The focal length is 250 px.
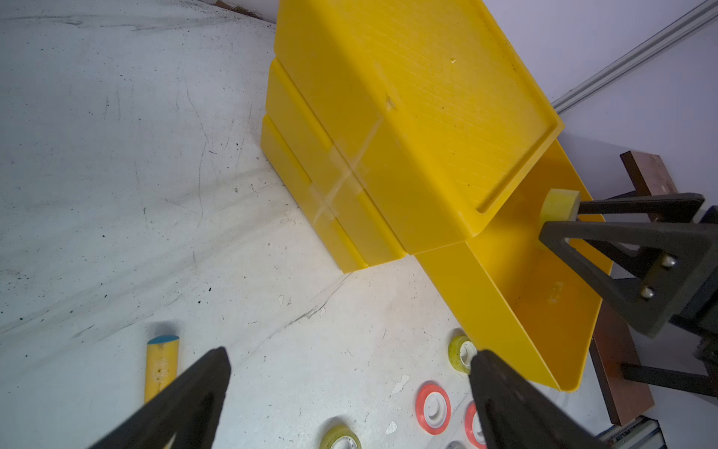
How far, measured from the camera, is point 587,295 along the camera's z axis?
0.724ft

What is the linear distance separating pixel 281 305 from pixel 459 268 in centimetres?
21.8

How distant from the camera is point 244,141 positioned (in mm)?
349

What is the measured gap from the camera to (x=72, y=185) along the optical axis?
0.263 metres

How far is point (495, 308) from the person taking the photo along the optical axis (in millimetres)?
180

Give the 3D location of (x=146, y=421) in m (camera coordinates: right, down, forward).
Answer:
(-0.050, 0.045, 0.061)

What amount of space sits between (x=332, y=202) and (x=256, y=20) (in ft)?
1.132

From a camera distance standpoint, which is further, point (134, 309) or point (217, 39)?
point (217, 39)

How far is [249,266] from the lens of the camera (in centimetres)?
30.9

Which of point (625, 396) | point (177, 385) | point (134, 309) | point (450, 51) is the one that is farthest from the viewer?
point (625, 396)

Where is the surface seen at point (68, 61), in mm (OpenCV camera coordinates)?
(-329, -173, 291)

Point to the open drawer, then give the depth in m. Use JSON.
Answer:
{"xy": [486, 295], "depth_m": 0.179}

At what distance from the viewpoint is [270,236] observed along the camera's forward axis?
329mm

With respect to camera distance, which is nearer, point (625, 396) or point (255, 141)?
point (255, 141)

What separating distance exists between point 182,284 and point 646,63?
3.214 ft

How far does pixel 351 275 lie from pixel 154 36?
40.3 cm

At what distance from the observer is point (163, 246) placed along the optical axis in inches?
11.03

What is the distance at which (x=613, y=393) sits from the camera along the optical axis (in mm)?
494
